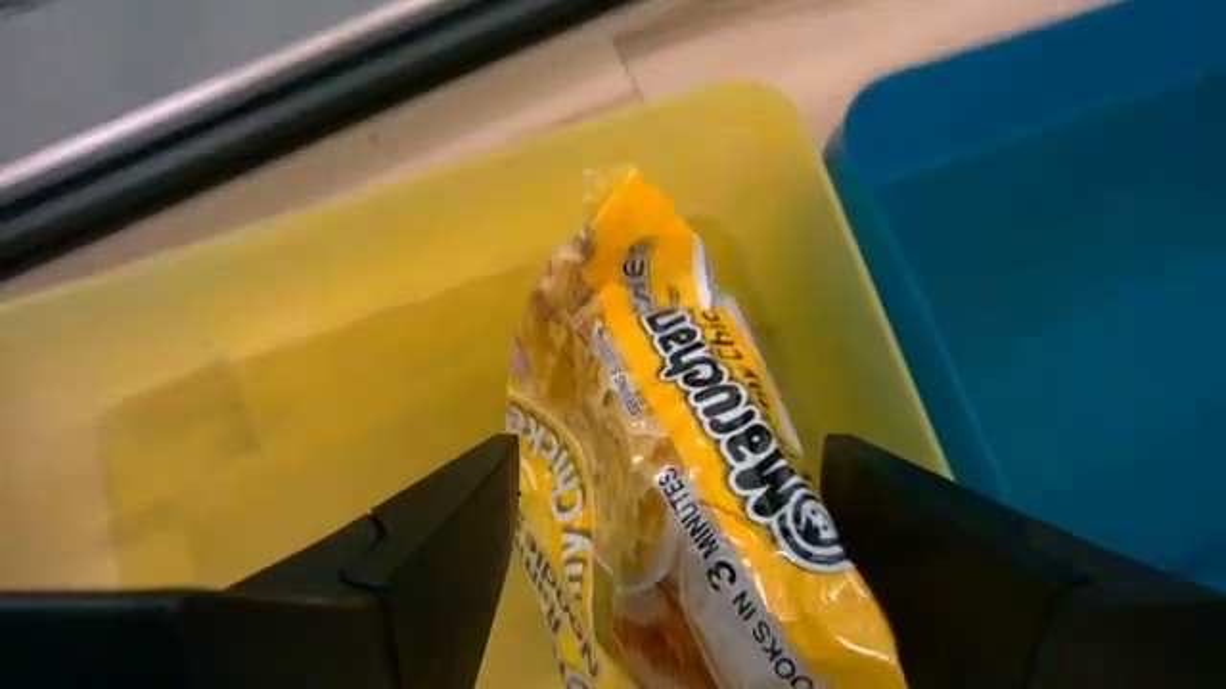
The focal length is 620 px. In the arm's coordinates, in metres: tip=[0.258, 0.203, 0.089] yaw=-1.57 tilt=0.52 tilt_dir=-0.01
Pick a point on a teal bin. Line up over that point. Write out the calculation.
Teal bin: pixel (1027, 155)
Going straight down, the gripper lands at: (648, 459)
Offset right in the image ≈ 0.143 m
Offset up in the image ≈ 0.112 m
Image right, in the arm's axes = (cos(yaw), sin(yaw)) = (cos(-1.57), sin(-1.57)) = (0.001, -1.000)
Image up, in the arm's axes = (-sin(yaw), cos(yaw)) = (1.000, 0.001)
Move = offset right × image right + offset up × image up = 0.143 × (0.001, -1.000) + 0.112 × (1.000, 0.001) = (0.112, -0.143) m
Goal = tip + move = (0.258, 0.203) + (0.112, -0.143) = (0.370, 0.060) m
Length of the move = √(0.112² + (-0.143)²) = 0.182 m
Lined up before moving (within 0.02 m)? 0.182 ≥ 0.02, so no
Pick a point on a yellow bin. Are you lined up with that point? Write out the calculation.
Yellow bin: pixel (249, 381)
Going straight down, the gripper lands at: (648, 459)
Offset right in the image ≈ -0.140 m
Offset up in the image ≈ 0.027 m
Image right, in the arm's axes = (cos(yaw), sin(yaw)) = (cos(-1.57), sin(-1.57)) = (0.001, -1.000)
Image up, in the arm's axes = (-sin(yaw), cos(yaw)) = (1.000, 0.001)
Move = offset right × image right + offset up × image up = -0.140 × (0.001, -1.000) + 0.027 × (1.000, 0.001) = (0.027, 0.140) m
Goal = tip + move = (0.258, 0.203) + (0.027, 0.140) = (0.285, 0.343) m
Length of the move = √(0.027² + 0.140²) = 0.143 m
Lined up (within 0.02 m)? 0.143 ≥ 0.02, so no
